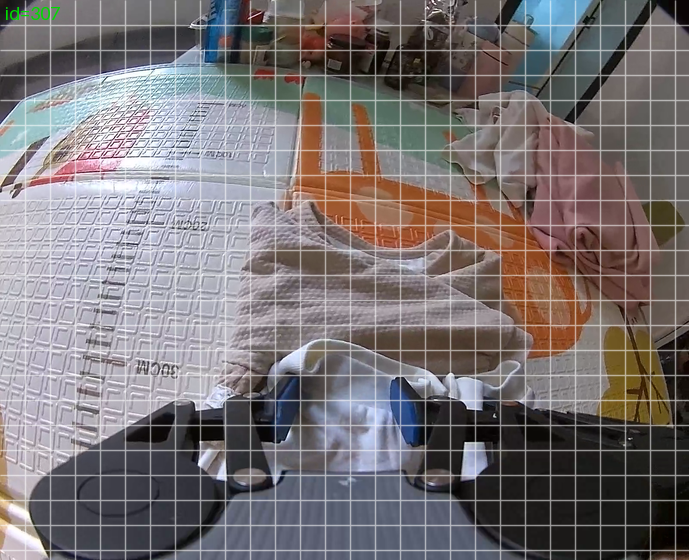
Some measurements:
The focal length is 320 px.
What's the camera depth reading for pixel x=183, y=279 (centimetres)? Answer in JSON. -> {"result_cm": 19.5}
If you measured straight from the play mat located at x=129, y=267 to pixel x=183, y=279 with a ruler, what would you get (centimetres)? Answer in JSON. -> {"result_cm": 4.4}
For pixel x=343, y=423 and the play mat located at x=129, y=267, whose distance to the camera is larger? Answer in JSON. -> {"result": "play mat located at x=129, y=267"}
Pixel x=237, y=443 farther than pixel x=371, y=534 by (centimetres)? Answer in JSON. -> {"result_cm": 2.7}
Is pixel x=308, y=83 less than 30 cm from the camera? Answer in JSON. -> {"result": false}
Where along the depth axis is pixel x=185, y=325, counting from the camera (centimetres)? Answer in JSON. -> {"result_cm": 18.2}
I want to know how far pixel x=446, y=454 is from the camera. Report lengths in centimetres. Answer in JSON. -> {"result_cm": 6.6}
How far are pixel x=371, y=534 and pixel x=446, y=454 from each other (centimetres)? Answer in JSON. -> {"result_cm": 3.0}
